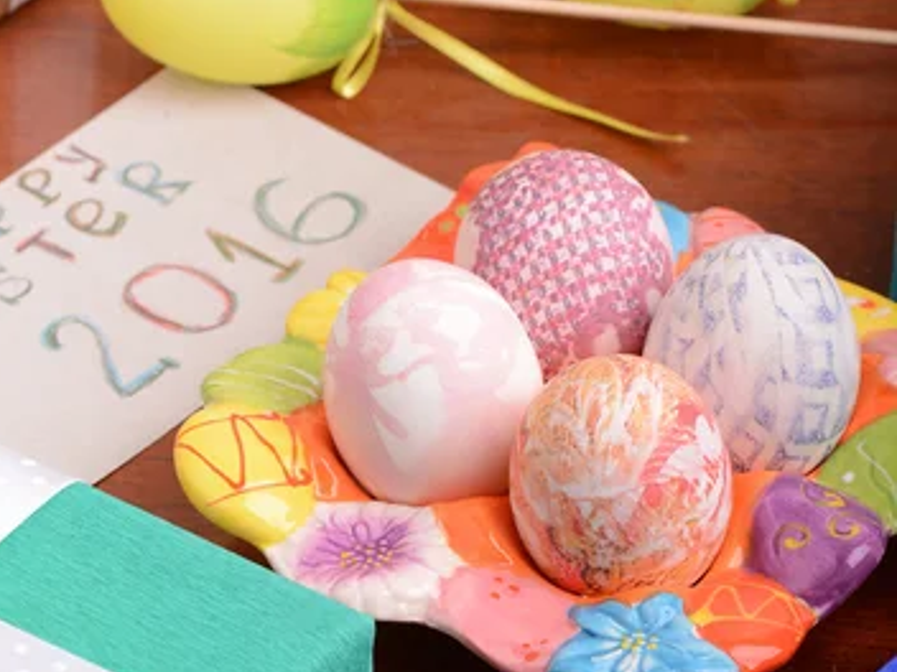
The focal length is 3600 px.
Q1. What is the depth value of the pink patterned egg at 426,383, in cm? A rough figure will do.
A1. About 71 centimetres.

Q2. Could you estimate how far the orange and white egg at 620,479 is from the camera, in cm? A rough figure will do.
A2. Approximately 69 centimetres.

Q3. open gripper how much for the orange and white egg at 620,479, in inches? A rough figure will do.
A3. Looks like 2 inches.

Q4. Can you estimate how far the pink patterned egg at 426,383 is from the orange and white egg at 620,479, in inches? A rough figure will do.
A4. Approximately 2 inches.

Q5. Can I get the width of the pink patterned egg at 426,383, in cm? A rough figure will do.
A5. 4 centimetres, roughly.

